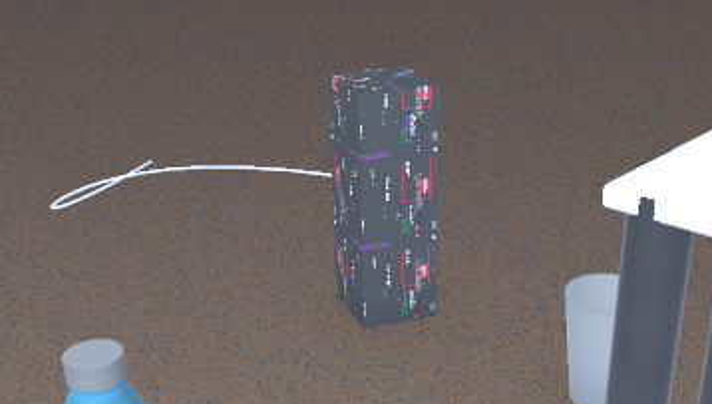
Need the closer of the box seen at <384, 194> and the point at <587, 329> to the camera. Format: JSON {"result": "point at <587, 329>"}
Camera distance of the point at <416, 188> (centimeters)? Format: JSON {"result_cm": 79.7}
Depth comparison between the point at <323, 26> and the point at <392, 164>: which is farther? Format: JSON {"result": "point at <323, 26>"}
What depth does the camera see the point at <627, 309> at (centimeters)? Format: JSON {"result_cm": 29.3}
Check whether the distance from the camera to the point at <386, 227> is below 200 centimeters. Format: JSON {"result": true}
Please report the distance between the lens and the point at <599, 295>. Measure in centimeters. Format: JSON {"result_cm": 72.2}
